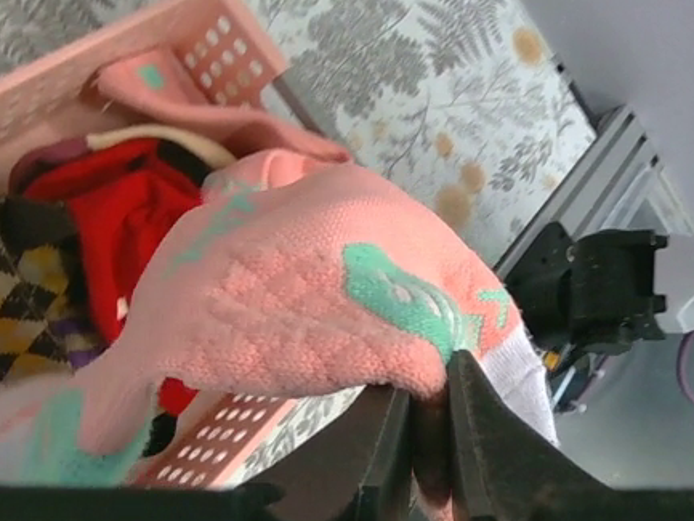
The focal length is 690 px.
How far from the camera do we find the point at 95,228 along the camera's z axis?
0.364m

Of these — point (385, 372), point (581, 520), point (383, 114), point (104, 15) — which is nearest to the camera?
point (581, 520)

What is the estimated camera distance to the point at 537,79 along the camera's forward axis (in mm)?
683

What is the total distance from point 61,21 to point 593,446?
54.7 centimetres

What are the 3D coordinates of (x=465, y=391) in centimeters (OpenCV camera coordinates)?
(1.9, 2.1, 11.0)

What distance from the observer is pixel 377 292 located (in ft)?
0.446

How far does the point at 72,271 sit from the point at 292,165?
12.8cm

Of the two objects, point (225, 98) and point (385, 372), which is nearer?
point (385, 372)

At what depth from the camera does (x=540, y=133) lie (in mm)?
669

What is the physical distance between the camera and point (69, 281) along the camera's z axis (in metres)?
0.379

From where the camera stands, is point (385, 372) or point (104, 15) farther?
point (104, 15)

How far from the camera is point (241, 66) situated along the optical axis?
43.1cm

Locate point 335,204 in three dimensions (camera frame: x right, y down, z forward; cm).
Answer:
(-0.2, -1.2, 14.8)

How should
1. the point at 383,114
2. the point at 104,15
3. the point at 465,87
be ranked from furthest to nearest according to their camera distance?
the point at 465,87, the point at 383,114, the point at 104,15

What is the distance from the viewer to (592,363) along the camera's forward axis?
635 mm

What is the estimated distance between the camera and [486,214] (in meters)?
0.606

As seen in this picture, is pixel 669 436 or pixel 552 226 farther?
pixel 669 436

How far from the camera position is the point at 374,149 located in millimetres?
553

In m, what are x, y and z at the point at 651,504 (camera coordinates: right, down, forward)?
(0.015, 0.012, 0.032)

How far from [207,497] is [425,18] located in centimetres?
62.4

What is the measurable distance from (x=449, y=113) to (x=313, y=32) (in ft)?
0.458

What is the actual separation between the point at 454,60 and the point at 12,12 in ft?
1.152

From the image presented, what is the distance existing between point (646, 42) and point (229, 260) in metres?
0.707
